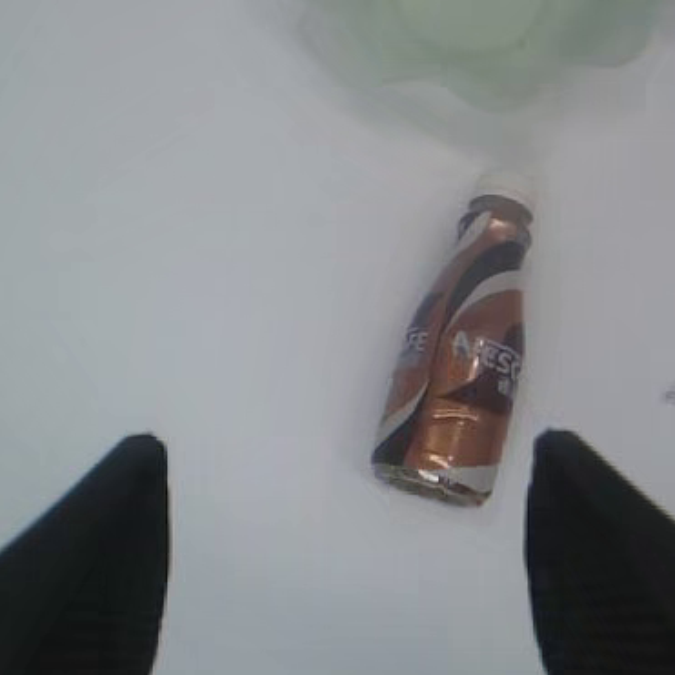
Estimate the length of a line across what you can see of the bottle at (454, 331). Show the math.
Actual size ≈ 5.3 cm
Edges: (412, 320), (523, 349)
Size in pixels = sqrt((523 - 412)^2 + (349 - 320)^2) = 115 px
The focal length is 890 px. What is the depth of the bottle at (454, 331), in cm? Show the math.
Distance from the camera = focal length * actual size / size in pixels = 890 * 5.3 / 115 = 41.0 cm
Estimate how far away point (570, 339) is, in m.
0.461
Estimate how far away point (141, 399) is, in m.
0.458
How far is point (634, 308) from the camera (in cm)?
46.6
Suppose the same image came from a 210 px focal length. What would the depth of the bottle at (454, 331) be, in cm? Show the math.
Distance from the camera = focal length * actual size / size in pixels = 210 * 5.3 / 115 = 9.7 cm
